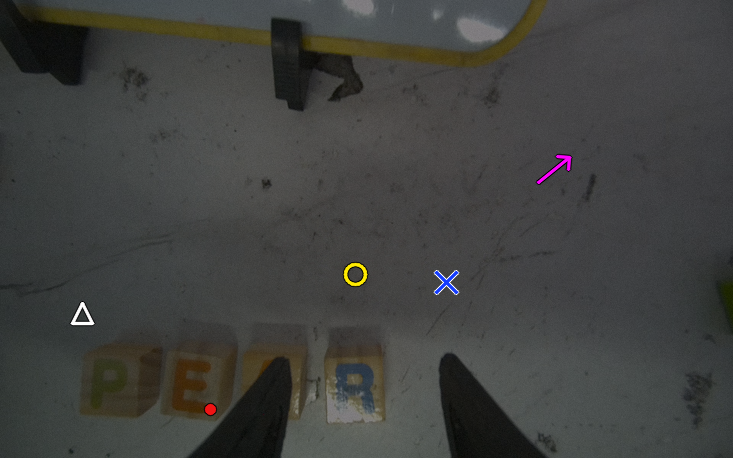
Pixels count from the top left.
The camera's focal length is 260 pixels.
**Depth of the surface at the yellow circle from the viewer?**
Approximately 5.7in.

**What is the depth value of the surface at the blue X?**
Approximately 5.7in.

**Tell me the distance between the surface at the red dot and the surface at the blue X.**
Approximately 5.4in.

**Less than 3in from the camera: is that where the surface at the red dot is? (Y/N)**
N.

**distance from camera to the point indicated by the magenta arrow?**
Approximately 5.7in.

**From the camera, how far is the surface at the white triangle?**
Approximately 5.8in.

